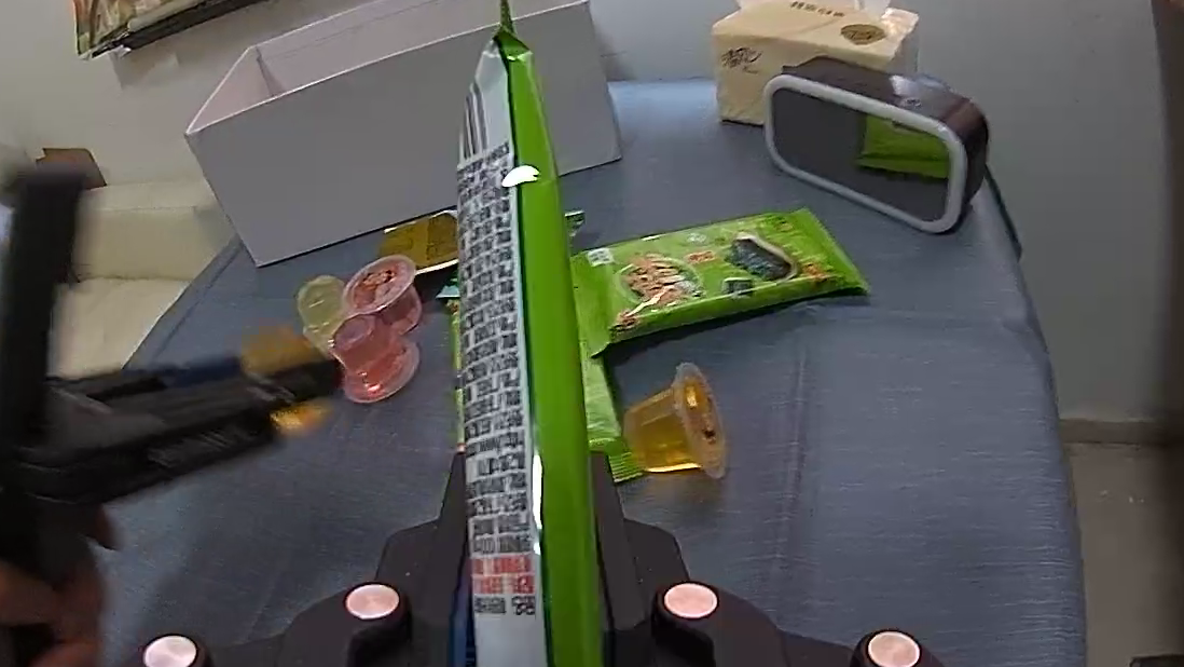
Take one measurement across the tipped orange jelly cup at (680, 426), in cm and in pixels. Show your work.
True size ≈ 4.0 cm
Edges: (626, 444), (719, 415)
Size in pixels = sqrt((719 - 626)^2 + (444 - 415)^2) = 97 px
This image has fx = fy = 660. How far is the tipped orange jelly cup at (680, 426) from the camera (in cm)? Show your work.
Distance = focal length * true size / size in pixels = 660 * 4.0 / 97 = 27.2 cm
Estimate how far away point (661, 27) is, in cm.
60.8
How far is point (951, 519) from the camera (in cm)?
20.9
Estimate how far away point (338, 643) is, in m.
0.068
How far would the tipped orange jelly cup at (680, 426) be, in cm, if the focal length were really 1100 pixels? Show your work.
Distance = focal length * true size / size in pixels = 1100 * 4.0 / 97 = 45.4 cm
